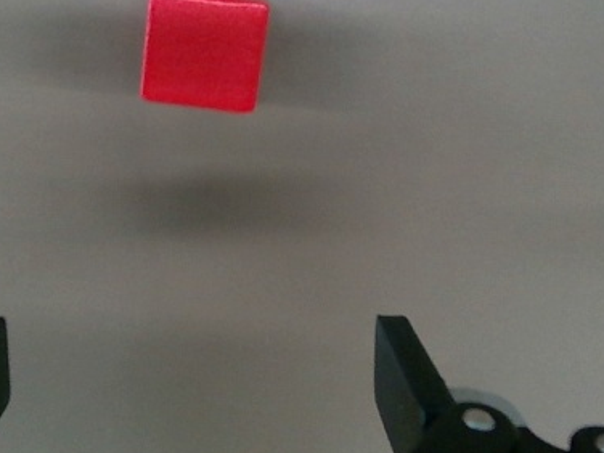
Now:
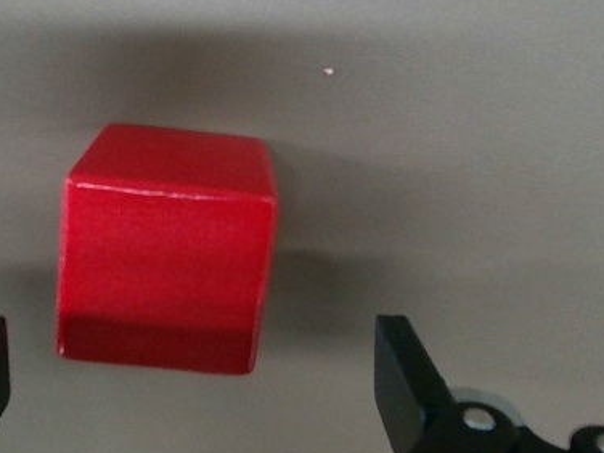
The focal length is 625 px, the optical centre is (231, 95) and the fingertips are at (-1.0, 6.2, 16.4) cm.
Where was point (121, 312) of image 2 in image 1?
[178, 70]
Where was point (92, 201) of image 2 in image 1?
[165, 4]
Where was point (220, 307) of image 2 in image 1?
[236, 68]
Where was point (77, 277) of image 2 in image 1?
[155, 48]
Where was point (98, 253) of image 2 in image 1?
[167, 35]
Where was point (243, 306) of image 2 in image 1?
[248, 67]
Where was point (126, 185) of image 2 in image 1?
out of view
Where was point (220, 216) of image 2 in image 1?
[236, 15]
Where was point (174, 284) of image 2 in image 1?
[209, 54]
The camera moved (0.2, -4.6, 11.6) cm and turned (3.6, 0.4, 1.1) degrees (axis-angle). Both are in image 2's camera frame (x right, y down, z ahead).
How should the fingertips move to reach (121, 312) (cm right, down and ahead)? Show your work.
Match in image 1: (178, 70)
Lens distortion: small
With the camera's turn undone = (178, 70) rotated by (-3.6, -0.4, -1.1) degrees = (174, 110)
Shift in y = 110 − 312 = -202 px
Pixels from centre = 110 − 95 = 15 px
Depth = (focal length × move down − pixels from centre × move ahead) / shift = (625 × (-4.6) − 15 × 11.6) / (-202) = (-2875 − 174) / (-202) = -3049 / (-202) = 15.1 cm
Right of the camera = (x − centre x) × depth / focal length = (121 − 231) × 15.1 / 625 = -2.7 cm
Down from the camera = (y − centre y) × depth / focal length = (312 − 95) × 15.1 / 625 = 5.2 cm
Offset = (right, down, depth) − fingertips = (-2.7, 5.2, 15.1) − (-1.0, 6.2, 16.4) = (-1.7, -1.0, -1.3) cm
Is that point where the fingertips would close? maybe
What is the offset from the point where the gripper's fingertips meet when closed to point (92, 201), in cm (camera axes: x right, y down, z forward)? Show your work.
Match in image 1: (165, 4)
Lens distortion: small
With the camera's turn undone = (165, 4) rotated by (-3.6, -0.4, -1.1) degrees = (160, 45)
Shift in y = 45 − 201 = -156 px
Pixels from centre = 45 − 95 = -50 px
Depth = (focal length × move down − pixels from centre × move ahead) / shift = (625 × (-4.6) − (-50) × 11.6) / (-156) = (-2875 − (-580)) / (-156) = -2295 / (-156) = 14.7 cm
Right of the camera = (x − centre x) × depth / focal length = (92 − 231) × 14.7 / 625 = -3.3 cm
Down from the camera = (y − centre y) × depth / focal length = (201 − 95) × 14.7 / 625 = 2.5 cm
Offset = (right, down, depth) − fingertips = (-3.3, 2.5, 14.7) − (-1.0, 6.2, 16.4) = (-2.3, -3.7, -1.7) cm
Is that point where the fingertips would close? no
